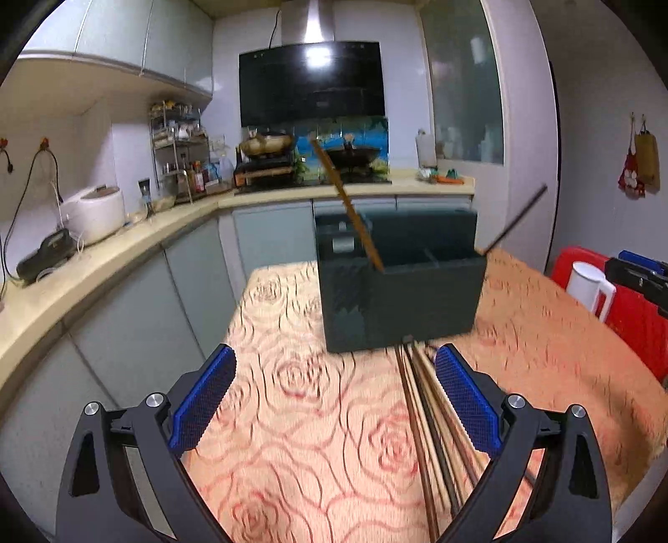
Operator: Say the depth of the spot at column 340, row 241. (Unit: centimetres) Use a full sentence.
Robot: The spot at column 340, row 241 lies at roughly 25.3cm from the camera.
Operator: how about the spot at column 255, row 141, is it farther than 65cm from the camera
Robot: yes
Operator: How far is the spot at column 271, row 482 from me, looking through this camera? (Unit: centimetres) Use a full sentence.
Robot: Relative to the camera, the spot at column 271, row 482 sits at a depth of 16.5cm.
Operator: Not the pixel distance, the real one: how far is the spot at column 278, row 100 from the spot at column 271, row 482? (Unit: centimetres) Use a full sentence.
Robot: The segment joining the spot at column 278, row 100 and the spot at column 271, row 482 has a length of 159.6cm.
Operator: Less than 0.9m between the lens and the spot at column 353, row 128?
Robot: no
